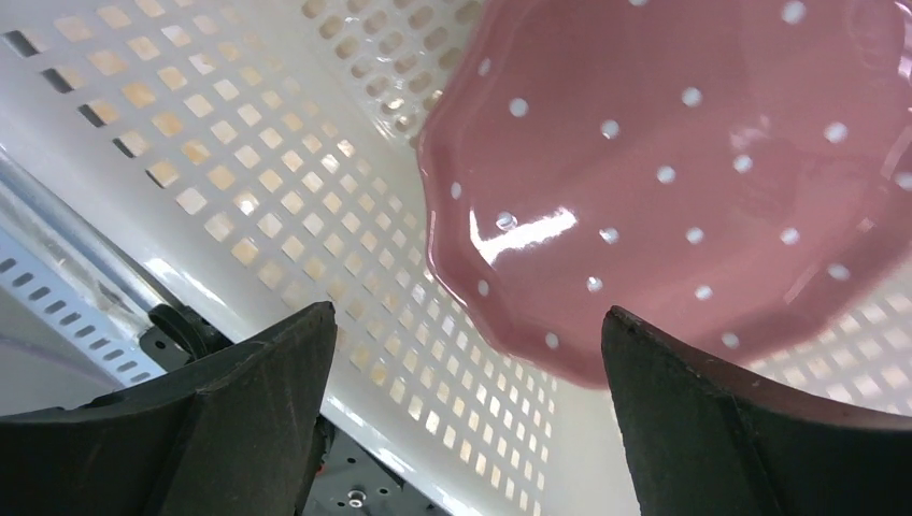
Operator: Depth estimate for the basket seen at 247,183, please. [millimeters] Answer in a sentence.
Robot: The image puts the basket seen at 247,183 at a depth of 154 millimetres.
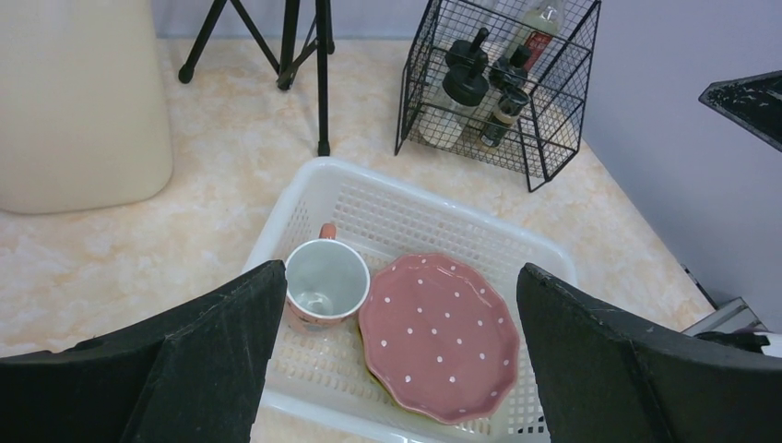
Operator: Depth estimate for the mug, please. [millimeters] Answer in a sentence.
Robot: The image puts the mug at a depth of 457 millimetres.
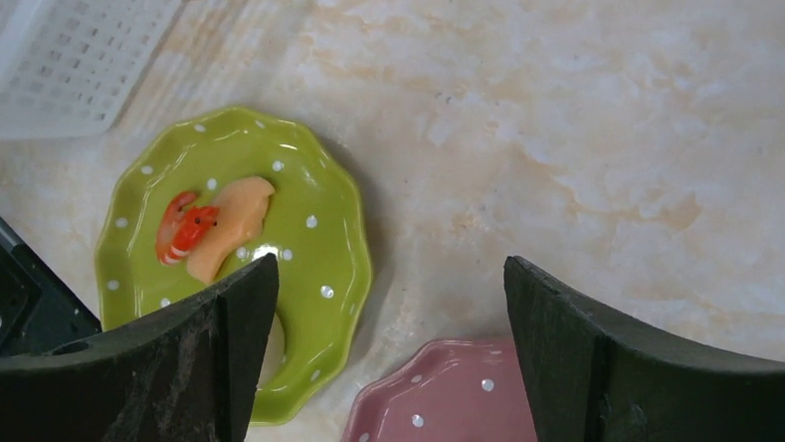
Operator: Depth estimate for the shrimp seen at 185,228, please. [millimeters] Answer in a sentence.
Robot: The image puts the shrimp seen at 185,228 at a depth of 251 millimetres.
